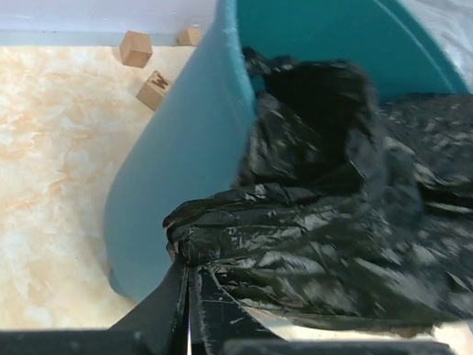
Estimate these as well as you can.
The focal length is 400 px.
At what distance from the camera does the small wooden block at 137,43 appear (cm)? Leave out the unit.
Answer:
48.9
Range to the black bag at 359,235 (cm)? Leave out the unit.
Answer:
13.9
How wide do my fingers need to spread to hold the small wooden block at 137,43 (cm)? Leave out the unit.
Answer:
4.0
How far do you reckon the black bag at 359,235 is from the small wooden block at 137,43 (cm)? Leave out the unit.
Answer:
43.1
